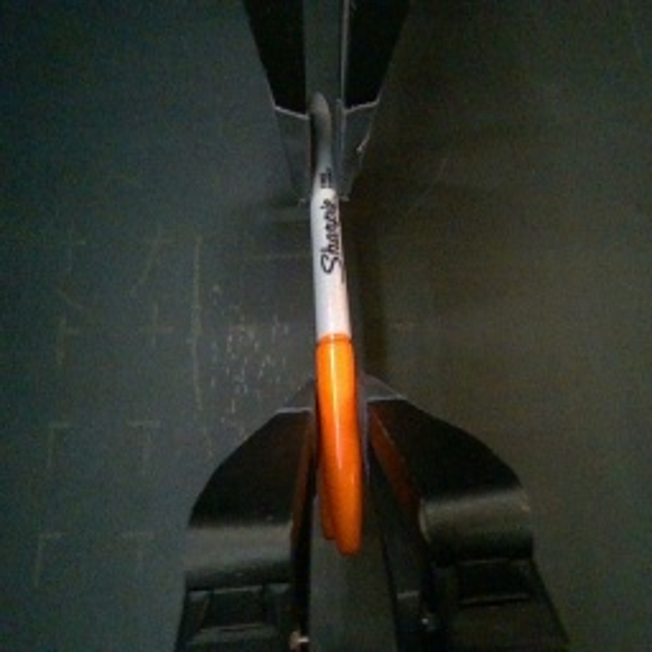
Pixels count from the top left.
<question>What's the depth to the cap? Round it. Write numbers in words.</question>
<answer>twelve centimetres</answer>
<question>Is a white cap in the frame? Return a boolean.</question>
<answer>false</answer>
<question>Range to the surface at (492,189)? Round it. Write numbers in words.</question>
<answer>twenty-three centimetres</answer>
